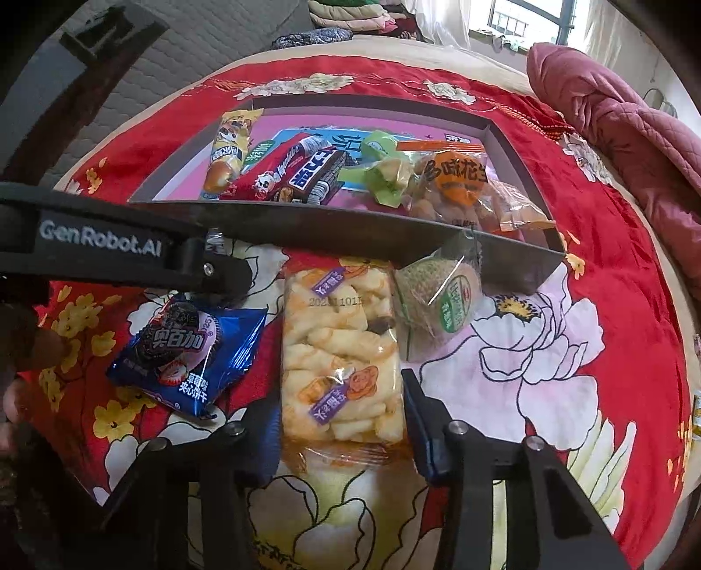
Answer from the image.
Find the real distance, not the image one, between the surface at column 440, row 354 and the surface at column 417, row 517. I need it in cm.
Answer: 7.6 cm
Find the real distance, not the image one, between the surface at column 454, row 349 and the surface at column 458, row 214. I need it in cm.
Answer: 7.7 cm
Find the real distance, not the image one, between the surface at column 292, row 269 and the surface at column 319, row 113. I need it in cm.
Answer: 24.2 cm
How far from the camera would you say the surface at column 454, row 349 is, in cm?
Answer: That's 12.3 cm.
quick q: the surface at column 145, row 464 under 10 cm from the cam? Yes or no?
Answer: Yes
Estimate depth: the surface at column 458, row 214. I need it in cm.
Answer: 14.0 cm from the camera.
